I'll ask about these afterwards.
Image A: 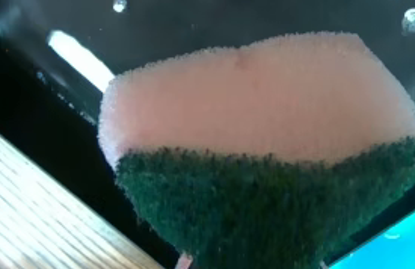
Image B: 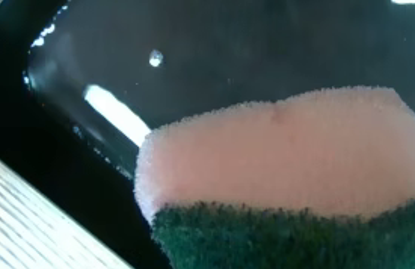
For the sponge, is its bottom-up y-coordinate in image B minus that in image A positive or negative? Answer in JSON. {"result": "negative"}
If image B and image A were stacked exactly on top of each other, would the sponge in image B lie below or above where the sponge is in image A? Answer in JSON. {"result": "below"}
